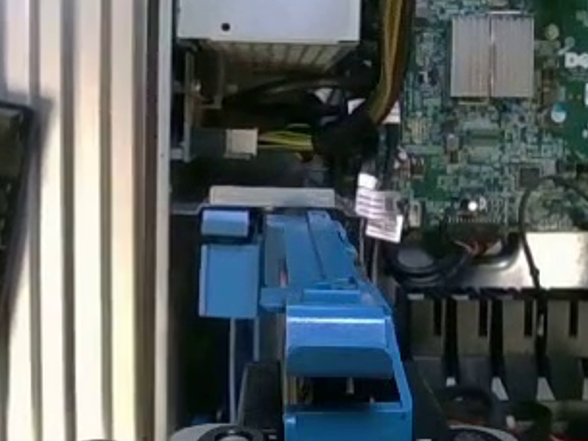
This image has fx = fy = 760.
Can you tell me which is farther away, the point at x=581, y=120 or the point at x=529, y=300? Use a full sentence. Of the point at x=581, y=120 and the point at x=529, y=300, the one sitting further away is the point at x=581, y=120.
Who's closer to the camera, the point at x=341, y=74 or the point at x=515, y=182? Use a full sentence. Weighing the point at x=341, y=74 against the point at x=515, y=182 for camera distance, the nearer is the point at x=341, y=74.
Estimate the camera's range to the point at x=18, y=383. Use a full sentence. The point at x=18, y=383 appears at a camera distance of 445 mm.
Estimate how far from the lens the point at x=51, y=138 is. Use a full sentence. The point at x=51, y=138 is at a depth of 426 mm.
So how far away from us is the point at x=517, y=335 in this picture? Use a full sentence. The range from the camera to the point at x=517, y=335 is 349 mm.
